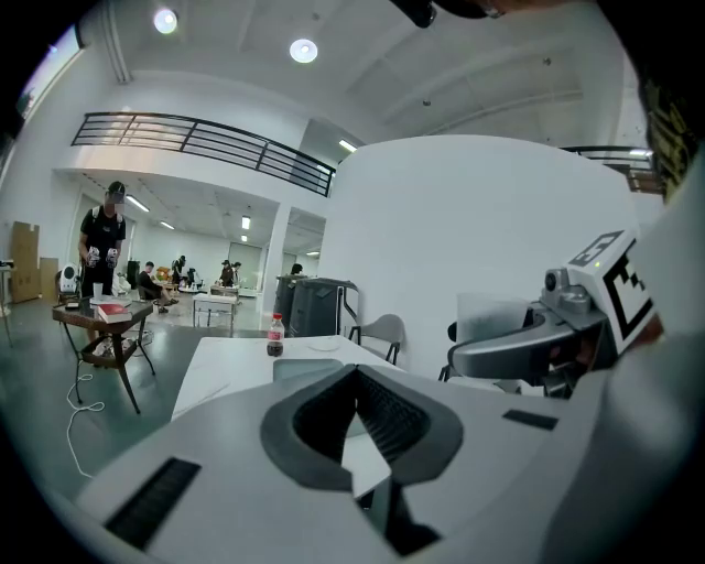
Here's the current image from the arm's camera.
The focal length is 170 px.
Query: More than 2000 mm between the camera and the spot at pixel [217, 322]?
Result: Yes
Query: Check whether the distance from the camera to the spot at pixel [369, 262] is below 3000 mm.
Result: Yes
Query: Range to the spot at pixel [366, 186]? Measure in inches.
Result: Roughly 92.5 in
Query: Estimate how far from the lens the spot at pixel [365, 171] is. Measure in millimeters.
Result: Roughly 2428 mm
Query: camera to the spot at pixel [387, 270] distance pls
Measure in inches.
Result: Roughly 72.4 in
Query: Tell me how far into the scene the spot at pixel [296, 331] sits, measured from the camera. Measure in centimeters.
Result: Roughly 161.8 cm
